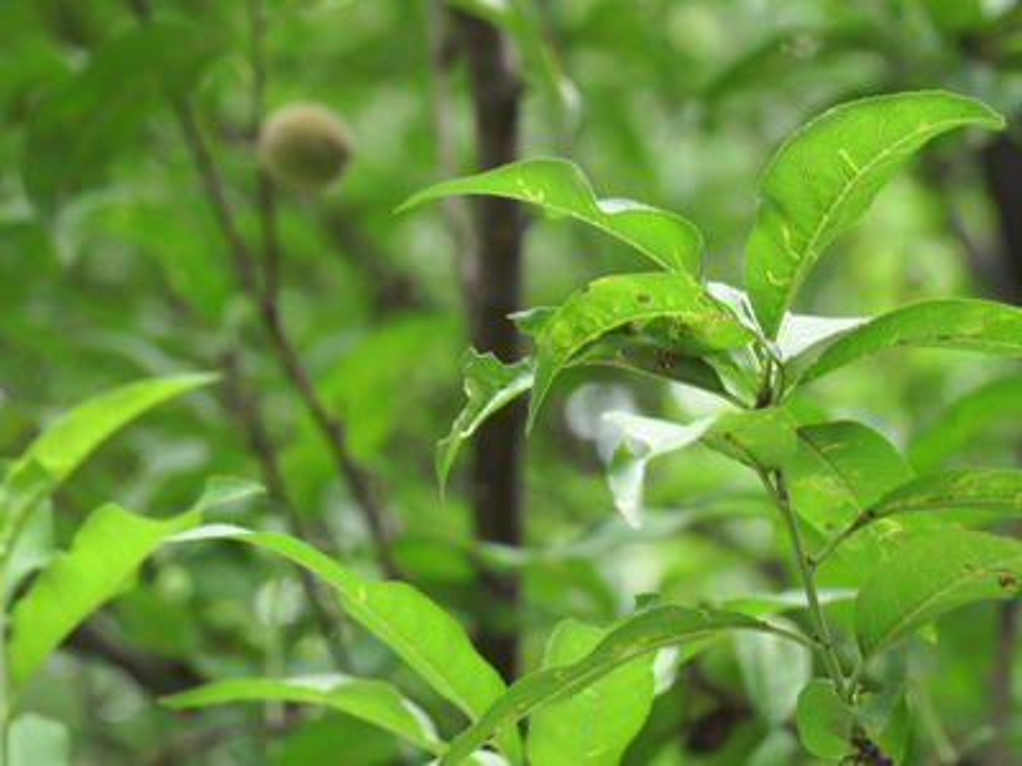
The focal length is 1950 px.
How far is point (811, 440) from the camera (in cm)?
39.9
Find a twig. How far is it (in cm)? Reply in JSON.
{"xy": [282, 345], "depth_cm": 64.1}
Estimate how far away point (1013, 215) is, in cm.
88.3
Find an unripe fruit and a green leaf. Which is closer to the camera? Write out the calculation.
Unripe fruit: at (305, 146), depth ≈ 69.9 cm
Green leaf: at (586, 208), depth ≈ 39.3 cm
Comparison: 39.3 < 69.9
Answer: green leaf
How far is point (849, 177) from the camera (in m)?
0.385
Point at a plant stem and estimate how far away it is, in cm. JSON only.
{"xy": [806, 580], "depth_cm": 39.4}
